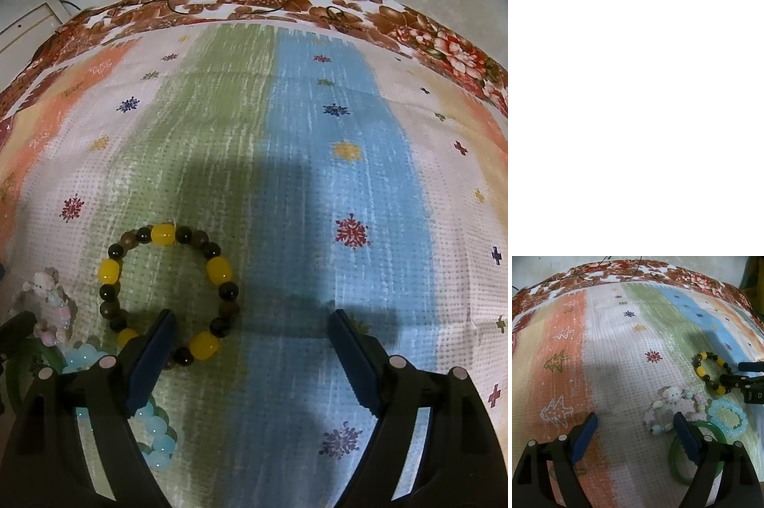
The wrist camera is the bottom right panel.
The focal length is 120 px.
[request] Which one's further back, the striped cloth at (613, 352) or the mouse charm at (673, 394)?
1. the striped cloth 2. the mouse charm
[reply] 1
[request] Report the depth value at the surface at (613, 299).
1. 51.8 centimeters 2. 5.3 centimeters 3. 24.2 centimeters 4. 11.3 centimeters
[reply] 3
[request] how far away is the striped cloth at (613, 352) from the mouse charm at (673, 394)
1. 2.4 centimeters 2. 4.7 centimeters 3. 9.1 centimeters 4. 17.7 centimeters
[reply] 3
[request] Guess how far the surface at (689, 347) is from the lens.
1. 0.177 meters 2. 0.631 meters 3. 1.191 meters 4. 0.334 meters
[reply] 1
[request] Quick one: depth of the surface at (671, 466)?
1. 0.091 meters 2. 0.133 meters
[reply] 1
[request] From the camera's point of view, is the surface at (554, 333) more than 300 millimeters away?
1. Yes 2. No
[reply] 2
